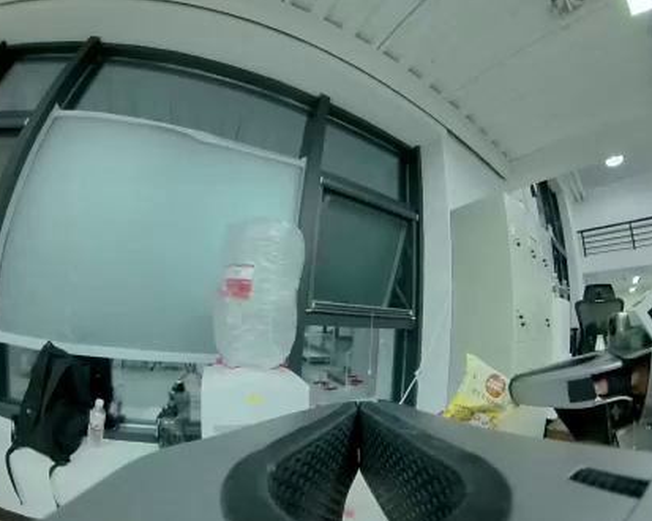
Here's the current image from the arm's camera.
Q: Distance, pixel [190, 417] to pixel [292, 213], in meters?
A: Approximately 1.38 m
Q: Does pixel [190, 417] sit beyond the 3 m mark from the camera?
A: No
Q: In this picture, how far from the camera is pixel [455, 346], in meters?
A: Approximately 1.41 m
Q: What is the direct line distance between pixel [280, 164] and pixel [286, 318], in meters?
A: Approximately 1.19 m
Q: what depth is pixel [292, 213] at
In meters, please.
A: Approximately 1.55 m
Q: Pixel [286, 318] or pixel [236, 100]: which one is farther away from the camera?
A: Pixel [236, 100]
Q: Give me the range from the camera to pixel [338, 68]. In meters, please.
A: Approximately 1.52 m
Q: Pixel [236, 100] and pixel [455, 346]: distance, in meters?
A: Approximately 2.33 m
